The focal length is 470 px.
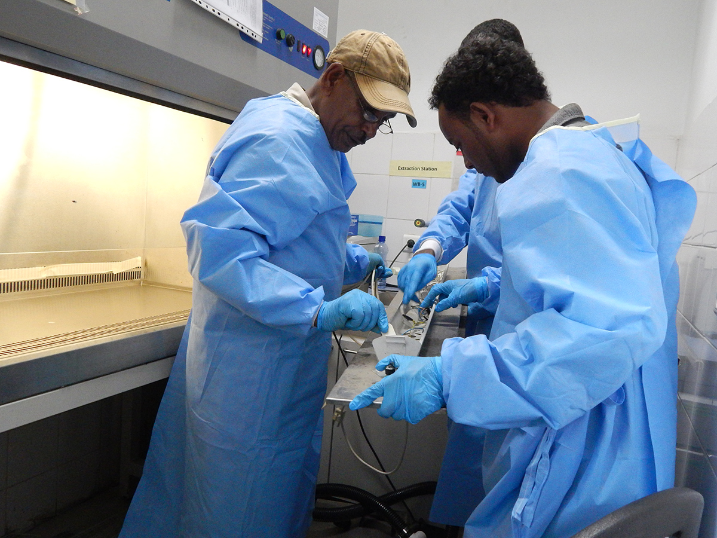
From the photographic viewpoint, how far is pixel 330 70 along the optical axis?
1157mm

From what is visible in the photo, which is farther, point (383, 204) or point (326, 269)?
point (383, 204)

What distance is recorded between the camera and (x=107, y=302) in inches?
61.2

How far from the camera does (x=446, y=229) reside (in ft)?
6.24

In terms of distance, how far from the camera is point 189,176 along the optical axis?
1852mm

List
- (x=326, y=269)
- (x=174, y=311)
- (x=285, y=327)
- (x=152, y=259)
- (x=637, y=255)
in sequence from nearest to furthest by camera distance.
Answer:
1. (x=637, y=255)
2. (x=285, y=327)
3. (x=326, y=269)
4. (x=174, y=311)
5. (x=152, y=259)

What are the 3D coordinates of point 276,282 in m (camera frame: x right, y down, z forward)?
(-0.18, 0.03, 1.03)

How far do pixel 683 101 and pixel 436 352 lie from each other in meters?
2.06

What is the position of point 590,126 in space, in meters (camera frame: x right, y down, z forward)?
(0.40, -0.25, 0.81)

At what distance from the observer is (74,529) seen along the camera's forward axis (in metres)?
1.78

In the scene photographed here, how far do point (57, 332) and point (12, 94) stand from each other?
2.40 ft

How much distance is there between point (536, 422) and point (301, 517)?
38.1 inches

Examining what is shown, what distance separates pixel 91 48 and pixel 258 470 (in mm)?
1033

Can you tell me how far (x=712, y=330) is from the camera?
3.04ft

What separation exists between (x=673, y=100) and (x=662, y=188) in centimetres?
199

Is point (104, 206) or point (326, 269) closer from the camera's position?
point (326, 269)

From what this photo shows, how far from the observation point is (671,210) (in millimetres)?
786

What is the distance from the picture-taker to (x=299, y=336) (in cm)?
119

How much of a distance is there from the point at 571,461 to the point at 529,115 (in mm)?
637

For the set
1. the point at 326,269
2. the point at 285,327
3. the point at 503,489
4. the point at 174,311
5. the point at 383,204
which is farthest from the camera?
the point at 383,204

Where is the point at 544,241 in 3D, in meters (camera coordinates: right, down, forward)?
(0.28, -0.04, 0.70)

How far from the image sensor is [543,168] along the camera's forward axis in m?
0.72

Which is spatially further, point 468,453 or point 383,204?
point 383,204
